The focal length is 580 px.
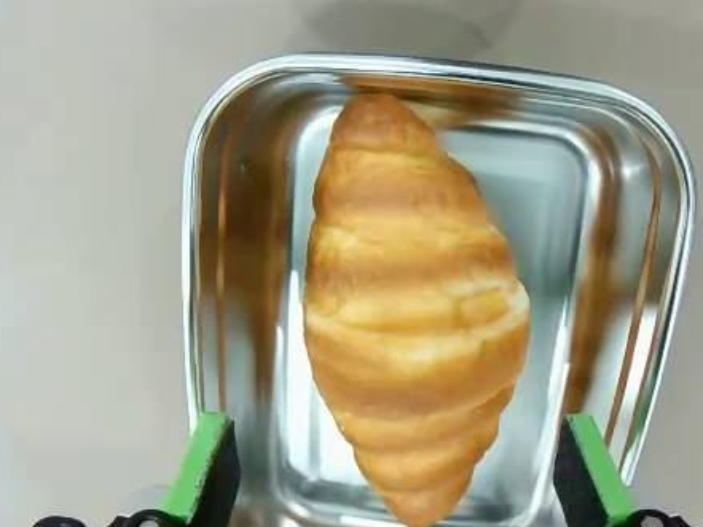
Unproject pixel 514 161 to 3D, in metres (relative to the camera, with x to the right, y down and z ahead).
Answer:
(0.051, -0.032, 0.175)

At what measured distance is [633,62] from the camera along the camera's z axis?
162 mm

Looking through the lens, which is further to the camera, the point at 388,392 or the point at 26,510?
the point at 26,510

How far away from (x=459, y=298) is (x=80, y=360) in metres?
0.18

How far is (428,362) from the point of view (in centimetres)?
15.7

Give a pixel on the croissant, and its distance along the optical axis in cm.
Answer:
[413, 306], 15.6 cm

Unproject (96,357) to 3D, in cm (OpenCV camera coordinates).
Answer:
(-11.3, 4.2, 23.7)

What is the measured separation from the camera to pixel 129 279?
22.1 cm

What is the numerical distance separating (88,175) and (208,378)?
0.10 m

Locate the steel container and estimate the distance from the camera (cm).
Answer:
(219,319), 16.7 cm

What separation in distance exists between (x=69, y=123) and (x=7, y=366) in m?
0.13

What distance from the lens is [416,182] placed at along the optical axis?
0.513 feet

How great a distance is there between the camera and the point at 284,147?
0.18m

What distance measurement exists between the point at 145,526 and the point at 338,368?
0.265 feet

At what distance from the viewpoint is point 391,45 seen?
0.575 feet

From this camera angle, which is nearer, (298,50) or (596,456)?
(596,456)

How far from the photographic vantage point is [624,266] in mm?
156

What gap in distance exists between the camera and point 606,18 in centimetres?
15.9

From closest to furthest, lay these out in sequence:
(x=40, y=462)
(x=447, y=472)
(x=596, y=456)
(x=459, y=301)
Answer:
(x=596, y=456) < (x=459, y=301) < (x=447, y=472) < (x=40, y=462)
